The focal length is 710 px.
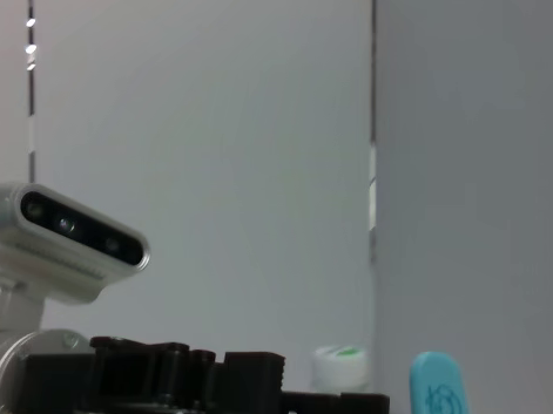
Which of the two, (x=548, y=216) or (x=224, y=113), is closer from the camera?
(x=548, y=216)

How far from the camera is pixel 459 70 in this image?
2.294 ft

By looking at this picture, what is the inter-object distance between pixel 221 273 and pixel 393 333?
8.29 inches

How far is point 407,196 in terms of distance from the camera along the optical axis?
2.585 ft

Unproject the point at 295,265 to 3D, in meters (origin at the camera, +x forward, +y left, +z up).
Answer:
(0.867, -0.023, -0.072)

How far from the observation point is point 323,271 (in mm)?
880

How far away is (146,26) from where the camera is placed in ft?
2.610

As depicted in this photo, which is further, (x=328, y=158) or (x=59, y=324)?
(x=328, y=158)

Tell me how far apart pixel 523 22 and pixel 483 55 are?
57mm

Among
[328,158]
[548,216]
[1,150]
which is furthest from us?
[328,158]

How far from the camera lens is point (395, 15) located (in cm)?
81.4

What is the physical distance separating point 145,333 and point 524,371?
40.9 centimetres

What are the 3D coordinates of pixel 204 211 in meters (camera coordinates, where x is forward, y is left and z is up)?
(0.825, 0.083, -0.005)

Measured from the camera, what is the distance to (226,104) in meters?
0.830

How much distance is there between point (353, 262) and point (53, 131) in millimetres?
389

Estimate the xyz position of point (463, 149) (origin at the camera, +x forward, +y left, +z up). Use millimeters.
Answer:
(693, -182, 56)

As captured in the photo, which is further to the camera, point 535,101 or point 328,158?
point 328,158

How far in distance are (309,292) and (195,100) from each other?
0.271m

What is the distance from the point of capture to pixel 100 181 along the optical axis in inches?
30.84

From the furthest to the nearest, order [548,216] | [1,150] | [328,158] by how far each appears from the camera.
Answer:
1. [328,158]
2. [1,150]
3. [548,216]

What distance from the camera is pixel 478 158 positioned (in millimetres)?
672

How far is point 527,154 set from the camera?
0.609 metres

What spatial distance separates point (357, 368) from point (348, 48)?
0.561 m
